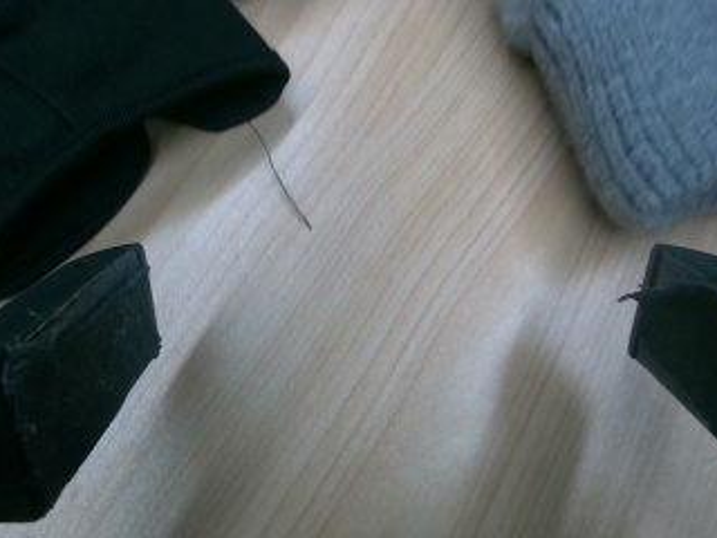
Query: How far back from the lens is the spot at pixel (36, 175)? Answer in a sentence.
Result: The depth is 10.2 cm.
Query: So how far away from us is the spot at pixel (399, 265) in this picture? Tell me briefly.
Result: Approximately 11.9 cm.
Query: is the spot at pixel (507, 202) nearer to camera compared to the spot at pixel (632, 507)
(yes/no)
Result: no
